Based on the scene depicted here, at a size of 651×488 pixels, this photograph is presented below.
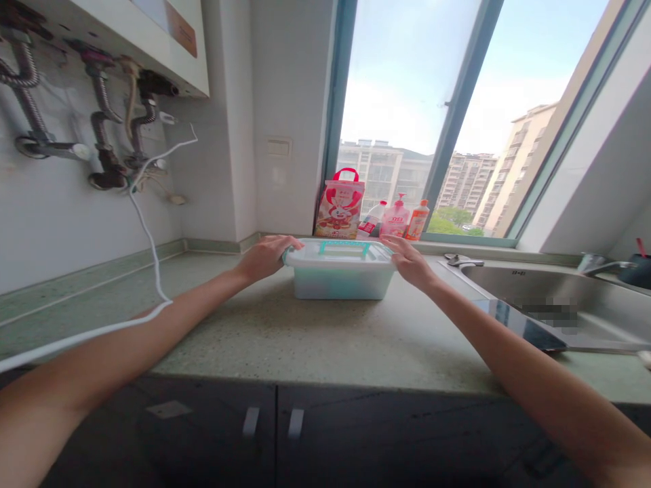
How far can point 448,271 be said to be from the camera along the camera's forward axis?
0.676 m

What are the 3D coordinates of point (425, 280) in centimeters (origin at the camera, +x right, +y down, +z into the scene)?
(17.2, 8.3, 35.3)

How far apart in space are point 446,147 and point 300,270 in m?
0.820

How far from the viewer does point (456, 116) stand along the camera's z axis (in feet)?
2.320

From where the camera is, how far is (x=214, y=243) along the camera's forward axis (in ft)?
2.311

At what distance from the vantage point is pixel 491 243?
92.6cm

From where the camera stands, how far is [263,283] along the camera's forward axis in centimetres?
49.7

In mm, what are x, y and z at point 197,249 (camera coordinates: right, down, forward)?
(-424, 23, 723)

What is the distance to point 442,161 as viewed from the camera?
774mm

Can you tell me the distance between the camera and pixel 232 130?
55.9cm

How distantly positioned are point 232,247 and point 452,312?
65.1cm

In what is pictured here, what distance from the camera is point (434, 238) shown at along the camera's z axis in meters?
0.988

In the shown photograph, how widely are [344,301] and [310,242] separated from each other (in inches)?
7.69

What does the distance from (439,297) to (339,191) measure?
55.5 centimetres

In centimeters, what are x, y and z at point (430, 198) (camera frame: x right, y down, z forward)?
(43.9, -25.2, 84.4)

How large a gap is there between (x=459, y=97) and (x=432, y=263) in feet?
2.511

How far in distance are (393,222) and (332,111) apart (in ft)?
1.876

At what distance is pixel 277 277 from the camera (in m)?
0.528
